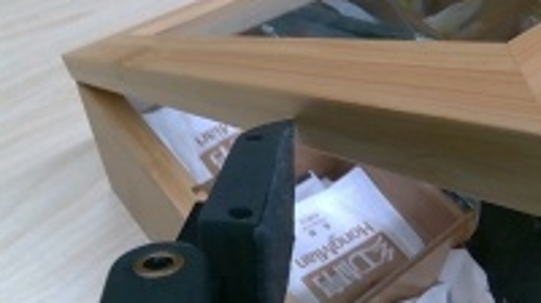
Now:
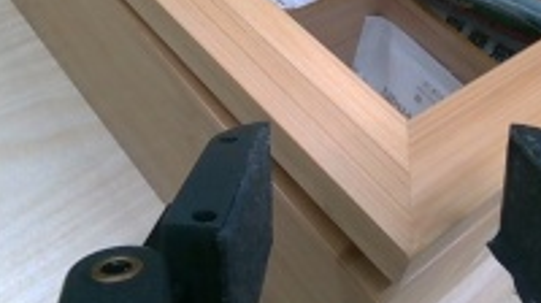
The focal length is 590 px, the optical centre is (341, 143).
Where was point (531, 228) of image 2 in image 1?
on the gripper
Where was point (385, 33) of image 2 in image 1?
[468, 262]
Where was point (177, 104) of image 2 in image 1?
out of view
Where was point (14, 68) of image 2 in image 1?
hidden
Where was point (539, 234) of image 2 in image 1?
on the gripper
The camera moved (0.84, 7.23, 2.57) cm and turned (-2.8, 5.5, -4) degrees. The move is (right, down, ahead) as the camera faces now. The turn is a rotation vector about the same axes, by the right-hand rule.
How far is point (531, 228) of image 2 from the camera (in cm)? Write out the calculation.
Match in image 1: it moves with the camera, so can't triangulate
Depth by eye ≈ 9.2 cm
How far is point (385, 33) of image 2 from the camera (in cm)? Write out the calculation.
Match in image 1: (468, 262)
Lens distortion: small
With the camera's turn undone = (468, 262) rotated by (2.8, -5.5, 4) degrees = (402, 237)
Shift in y = 237 − 33 = 204 px
Pixels from centre = 237 − 143 = 94 px
Depth = (focal length × move down − pixels from centre × move ahead) / shift = (590 × 7.23 − 94 × 2.57) / 204 = (4265.7 − 241.58) / 204 = 4024.12 / 204 = 19.7 cm
